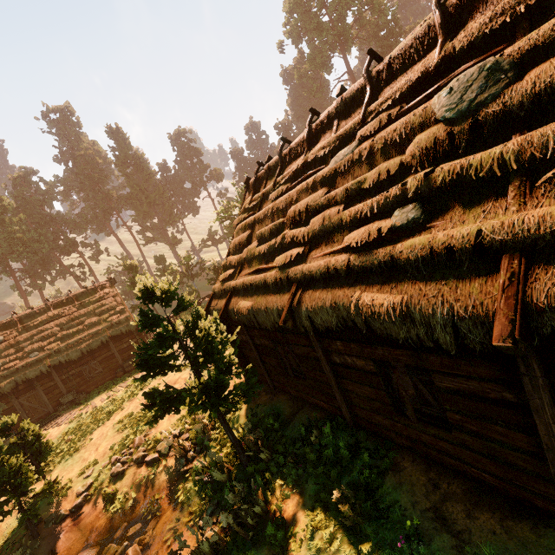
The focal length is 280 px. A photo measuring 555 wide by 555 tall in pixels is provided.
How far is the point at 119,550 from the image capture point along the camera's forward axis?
821 centimetres

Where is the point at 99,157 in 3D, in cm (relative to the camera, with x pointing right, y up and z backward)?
(-3831, 2582, -5966)

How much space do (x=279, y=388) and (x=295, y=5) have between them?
217 feet

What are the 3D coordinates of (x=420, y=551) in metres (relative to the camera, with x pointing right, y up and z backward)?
(2.08, -3.98, -4.04)

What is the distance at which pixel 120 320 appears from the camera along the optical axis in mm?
23047

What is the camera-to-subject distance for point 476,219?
3400 mm

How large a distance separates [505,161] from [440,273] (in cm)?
151

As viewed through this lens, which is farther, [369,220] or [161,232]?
[161,232]

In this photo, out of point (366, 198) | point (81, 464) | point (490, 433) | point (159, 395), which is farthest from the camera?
point (81, 464)

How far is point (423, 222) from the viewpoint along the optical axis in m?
4.10

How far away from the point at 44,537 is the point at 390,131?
52.3 ft

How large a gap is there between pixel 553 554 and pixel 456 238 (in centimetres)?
424

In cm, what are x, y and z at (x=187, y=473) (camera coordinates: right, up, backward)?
(-310, -676, -959)

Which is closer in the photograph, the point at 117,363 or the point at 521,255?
the point at 521,255

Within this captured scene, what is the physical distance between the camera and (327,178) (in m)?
6.86

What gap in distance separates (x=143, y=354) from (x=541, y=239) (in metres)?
7.96

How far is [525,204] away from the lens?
303 cm

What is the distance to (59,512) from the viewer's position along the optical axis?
394 inches

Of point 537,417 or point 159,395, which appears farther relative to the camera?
point 159,395

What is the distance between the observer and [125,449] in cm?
1180

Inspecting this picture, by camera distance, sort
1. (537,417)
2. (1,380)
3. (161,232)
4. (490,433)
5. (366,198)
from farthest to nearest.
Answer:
(161,232)
(1,380)
(366,198)
(490,433)
(537,417)

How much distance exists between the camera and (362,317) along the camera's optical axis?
427cm

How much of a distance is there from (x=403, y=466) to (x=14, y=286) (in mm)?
57329
